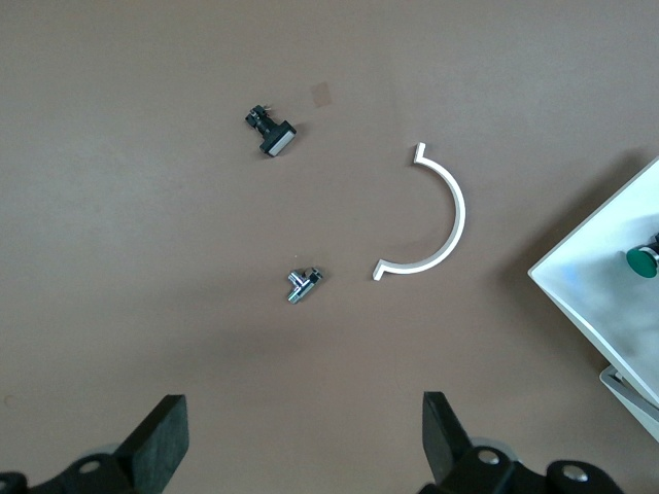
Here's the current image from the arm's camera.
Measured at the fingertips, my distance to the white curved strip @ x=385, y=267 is three hundred ninety-eight millimetres.
